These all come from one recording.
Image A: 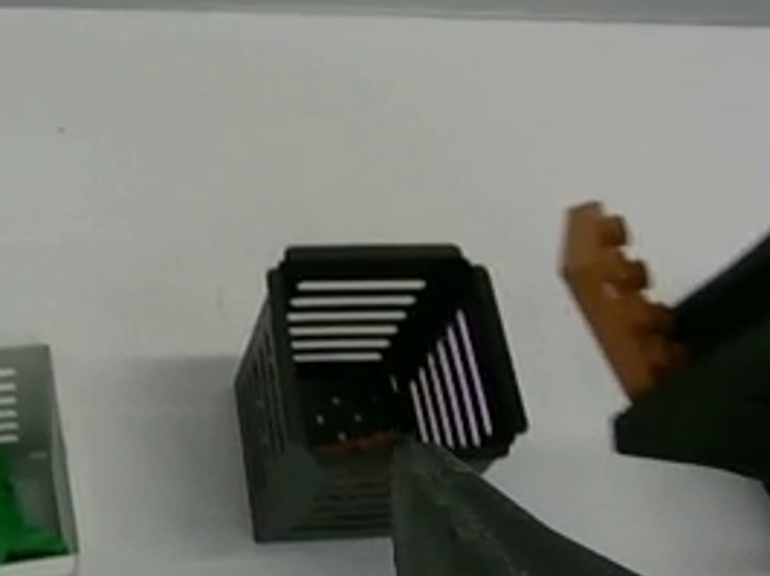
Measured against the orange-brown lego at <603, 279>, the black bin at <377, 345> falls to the left in the image.
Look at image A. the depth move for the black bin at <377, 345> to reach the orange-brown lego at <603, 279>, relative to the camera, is closer
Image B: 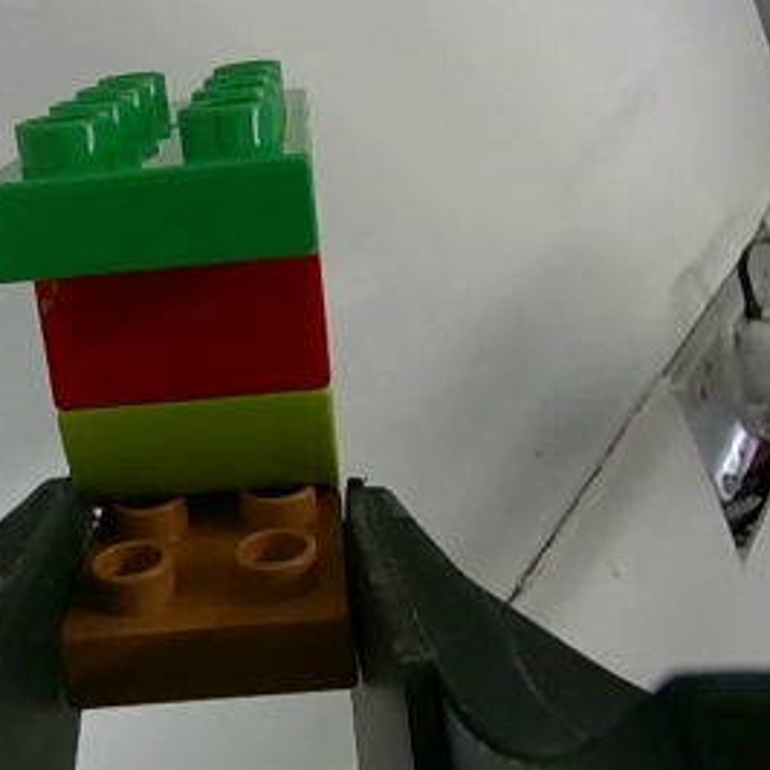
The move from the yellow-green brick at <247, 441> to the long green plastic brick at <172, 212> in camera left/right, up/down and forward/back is 0.3 in left, 0.9 in up and 0.9 in back.
